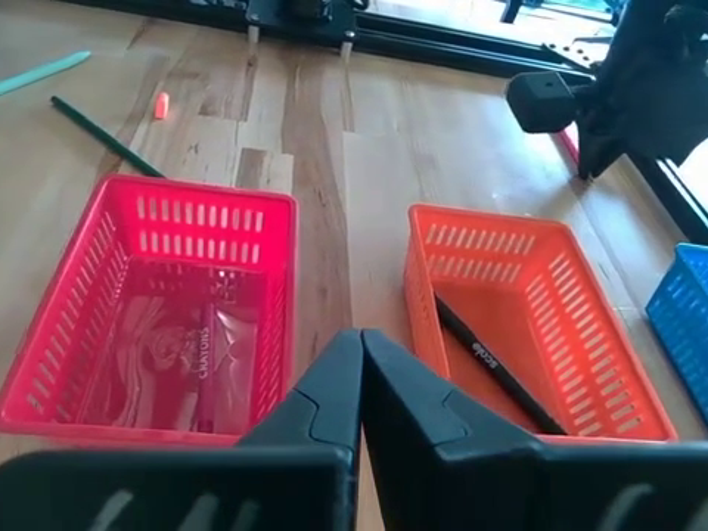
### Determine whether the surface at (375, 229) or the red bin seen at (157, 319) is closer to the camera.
the red bin seen at (157, 319)

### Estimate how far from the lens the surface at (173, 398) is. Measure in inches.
9.6 inches

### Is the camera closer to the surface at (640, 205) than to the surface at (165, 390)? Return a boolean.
false

